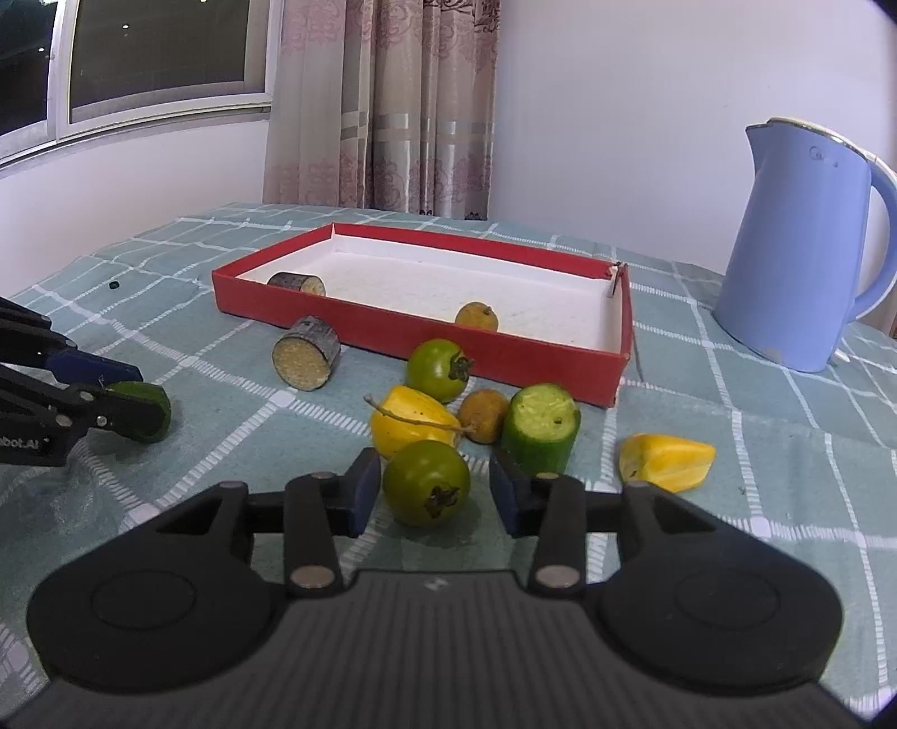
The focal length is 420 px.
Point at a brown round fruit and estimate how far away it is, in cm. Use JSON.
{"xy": [483, 415], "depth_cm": 19.5}
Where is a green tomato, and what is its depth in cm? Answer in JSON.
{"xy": [425, 481], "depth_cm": 14.6}
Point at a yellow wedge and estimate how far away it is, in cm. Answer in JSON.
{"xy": [666, 462], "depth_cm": 16.2}
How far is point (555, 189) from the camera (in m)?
1.173
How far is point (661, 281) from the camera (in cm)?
45.0
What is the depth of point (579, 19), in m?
0.875
